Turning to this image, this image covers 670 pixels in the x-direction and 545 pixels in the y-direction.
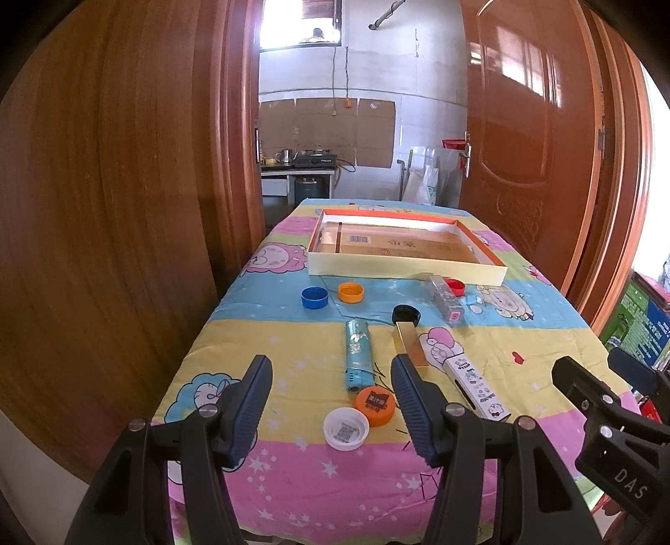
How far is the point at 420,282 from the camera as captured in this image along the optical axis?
336 millimetres

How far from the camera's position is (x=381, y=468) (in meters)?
0.138

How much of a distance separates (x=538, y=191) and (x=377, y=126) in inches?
71.00

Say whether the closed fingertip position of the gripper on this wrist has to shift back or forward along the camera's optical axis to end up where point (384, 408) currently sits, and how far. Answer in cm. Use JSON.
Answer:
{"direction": "forward", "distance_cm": 3.6}

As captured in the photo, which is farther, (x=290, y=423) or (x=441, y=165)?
(x=441, y=165)

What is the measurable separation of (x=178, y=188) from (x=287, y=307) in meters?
0.182

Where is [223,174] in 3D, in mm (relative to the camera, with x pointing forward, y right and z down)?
(316, -156, -170)

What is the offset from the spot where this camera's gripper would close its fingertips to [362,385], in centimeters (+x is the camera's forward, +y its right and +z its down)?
(5.7, 2.3, 3.6)

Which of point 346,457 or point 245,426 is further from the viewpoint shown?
point 346,457

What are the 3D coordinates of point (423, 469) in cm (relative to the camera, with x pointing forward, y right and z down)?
(13.4, 6.1, 11.8)

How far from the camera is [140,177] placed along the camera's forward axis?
0.160 meters

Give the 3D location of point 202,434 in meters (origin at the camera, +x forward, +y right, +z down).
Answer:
(0.060, -0.038, 0.041)

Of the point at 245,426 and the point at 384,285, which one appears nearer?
the point at 245,426

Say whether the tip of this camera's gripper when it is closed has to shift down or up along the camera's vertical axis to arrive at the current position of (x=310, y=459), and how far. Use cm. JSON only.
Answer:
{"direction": "down", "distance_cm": 7.5}

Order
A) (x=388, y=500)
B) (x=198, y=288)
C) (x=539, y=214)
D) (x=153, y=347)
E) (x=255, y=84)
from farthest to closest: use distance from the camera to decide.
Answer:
(x=539, y=214) > (x=255, y=84) > (x=198, y=288) > (x=153, y=347) > (x=388, y=500)

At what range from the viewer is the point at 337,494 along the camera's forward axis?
12.3 cm

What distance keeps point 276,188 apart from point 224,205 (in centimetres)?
164.1

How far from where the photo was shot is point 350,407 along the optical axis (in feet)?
0.592

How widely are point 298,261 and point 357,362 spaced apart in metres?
0.217

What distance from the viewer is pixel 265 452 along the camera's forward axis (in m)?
0.146

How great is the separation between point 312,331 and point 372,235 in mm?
262

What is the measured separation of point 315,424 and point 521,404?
0.180 metres

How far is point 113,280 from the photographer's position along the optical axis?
0.481ft

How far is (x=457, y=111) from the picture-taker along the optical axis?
5.800ft

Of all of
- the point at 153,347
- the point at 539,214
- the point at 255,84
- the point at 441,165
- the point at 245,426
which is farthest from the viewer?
the point at 441,165

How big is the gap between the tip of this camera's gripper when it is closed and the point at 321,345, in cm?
10.7

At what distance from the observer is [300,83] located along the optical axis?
5.713 ft
